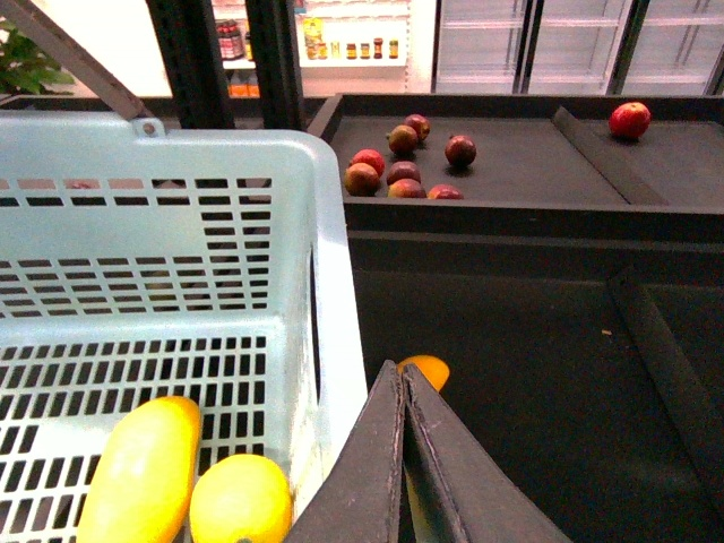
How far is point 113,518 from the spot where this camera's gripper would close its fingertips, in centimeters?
24.8

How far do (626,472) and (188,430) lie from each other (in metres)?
0.48

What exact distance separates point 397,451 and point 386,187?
0.95 metres

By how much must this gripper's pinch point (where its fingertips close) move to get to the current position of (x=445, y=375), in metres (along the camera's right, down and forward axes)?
(0.102, 0.107, 0.495)

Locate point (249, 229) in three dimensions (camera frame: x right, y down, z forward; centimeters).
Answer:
(-8.6, -3.7, 34.5)

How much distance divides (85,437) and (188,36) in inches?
24.95

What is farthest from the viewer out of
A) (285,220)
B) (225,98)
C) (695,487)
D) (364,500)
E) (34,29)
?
(225,98)

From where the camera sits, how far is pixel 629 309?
27.49 inches

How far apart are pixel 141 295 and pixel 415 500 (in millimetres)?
351

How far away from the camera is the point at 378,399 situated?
83 millimetres

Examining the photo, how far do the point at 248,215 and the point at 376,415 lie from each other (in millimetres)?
282

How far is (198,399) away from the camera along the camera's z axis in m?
0.37

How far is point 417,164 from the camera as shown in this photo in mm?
1052

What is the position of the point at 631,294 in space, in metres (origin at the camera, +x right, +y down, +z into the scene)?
(0.427, 0.028, 0.708)

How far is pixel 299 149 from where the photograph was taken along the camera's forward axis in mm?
297

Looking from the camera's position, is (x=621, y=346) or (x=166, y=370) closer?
(x=166, y=370)

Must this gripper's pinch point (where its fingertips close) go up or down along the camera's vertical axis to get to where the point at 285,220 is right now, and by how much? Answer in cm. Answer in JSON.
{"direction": "up", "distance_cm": 6.4}

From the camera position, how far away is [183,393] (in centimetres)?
37.1

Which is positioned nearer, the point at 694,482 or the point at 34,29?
the point at 34,29

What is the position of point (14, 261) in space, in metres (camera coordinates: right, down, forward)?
(-0.258, -0.011, 0.330)

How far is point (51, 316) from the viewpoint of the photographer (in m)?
0.38

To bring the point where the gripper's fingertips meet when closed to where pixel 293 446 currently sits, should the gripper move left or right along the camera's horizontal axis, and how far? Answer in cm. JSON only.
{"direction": "left", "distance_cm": 5.7}

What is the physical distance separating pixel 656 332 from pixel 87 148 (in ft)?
2.33

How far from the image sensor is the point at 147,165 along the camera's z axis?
0.966ft

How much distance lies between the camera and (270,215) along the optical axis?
0.33 m

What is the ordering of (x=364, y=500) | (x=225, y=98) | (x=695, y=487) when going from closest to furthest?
(x=364, y=500)
(x=695, y=487)
(x=225, y=98)
